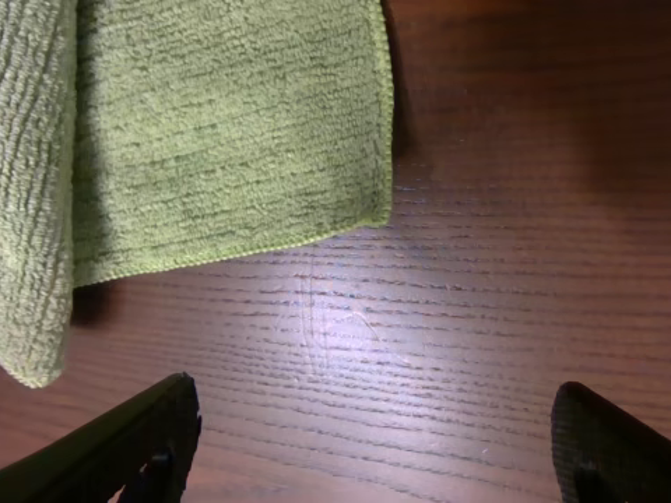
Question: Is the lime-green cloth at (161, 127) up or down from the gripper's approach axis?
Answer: up

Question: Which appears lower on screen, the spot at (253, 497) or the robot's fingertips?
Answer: the spot at (253, 497)

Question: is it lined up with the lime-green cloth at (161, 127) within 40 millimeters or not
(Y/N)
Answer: N

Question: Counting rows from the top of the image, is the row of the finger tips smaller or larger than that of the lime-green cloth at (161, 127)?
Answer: larger

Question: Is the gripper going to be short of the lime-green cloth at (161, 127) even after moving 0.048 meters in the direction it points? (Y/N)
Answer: Y

